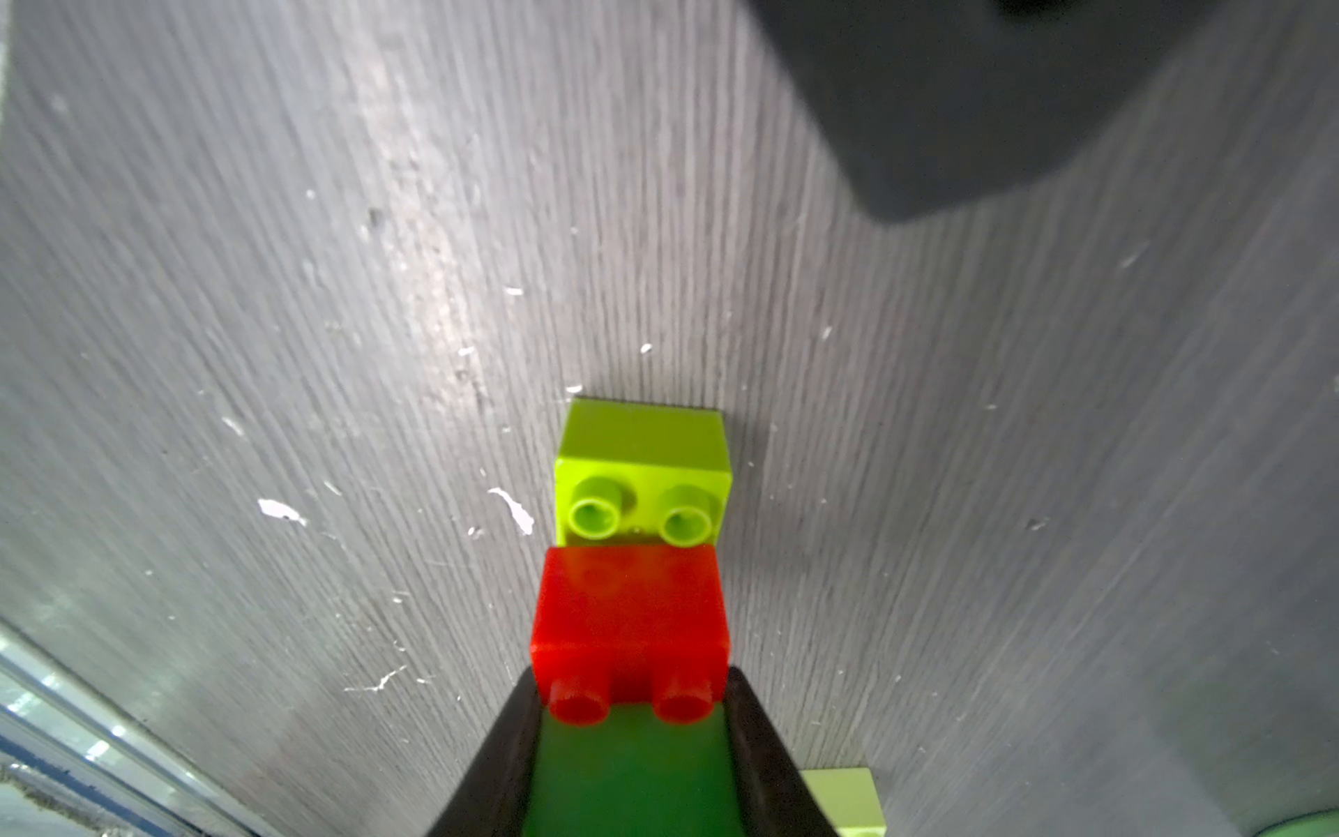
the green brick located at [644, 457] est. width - 1.2 inches
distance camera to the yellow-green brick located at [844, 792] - 7.3 inches
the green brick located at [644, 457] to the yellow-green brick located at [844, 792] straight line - 7.3 inches
